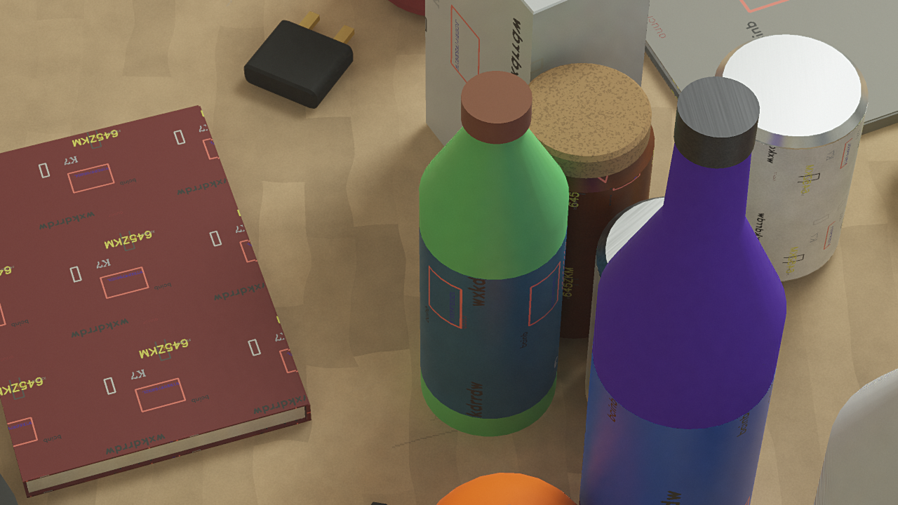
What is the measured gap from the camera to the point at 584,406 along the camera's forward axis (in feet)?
3.718

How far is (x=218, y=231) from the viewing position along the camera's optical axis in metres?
1.183

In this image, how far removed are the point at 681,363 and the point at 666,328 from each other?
0.016 metres

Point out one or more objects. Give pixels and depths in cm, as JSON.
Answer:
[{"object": "can", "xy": [800, 145], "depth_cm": 109.7}, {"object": "bottle", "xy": [687, 326], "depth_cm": 90.6}]

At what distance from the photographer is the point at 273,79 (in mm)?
1250

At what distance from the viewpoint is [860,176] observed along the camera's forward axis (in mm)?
1226

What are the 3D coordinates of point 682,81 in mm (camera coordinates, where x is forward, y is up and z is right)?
(1256, 92, 125)

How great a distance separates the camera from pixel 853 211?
3.973 feet

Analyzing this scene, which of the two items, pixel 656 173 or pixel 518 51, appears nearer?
pixel 518 51

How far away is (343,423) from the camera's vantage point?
3.696ft

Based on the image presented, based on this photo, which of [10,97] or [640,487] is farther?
[10,97]

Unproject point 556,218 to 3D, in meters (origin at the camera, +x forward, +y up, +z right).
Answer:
(1.020, 0.015, 0.047)

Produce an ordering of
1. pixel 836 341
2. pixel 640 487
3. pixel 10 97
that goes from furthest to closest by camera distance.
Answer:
pixel 10 97
pixel 836 341
pixel 640 487

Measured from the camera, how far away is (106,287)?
1160 mm

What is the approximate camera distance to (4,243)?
46.35 inches

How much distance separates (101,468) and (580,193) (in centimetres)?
26.1

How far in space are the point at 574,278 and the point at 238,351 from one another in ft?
0.549

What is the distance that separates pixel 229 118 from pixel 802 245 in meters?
0.314
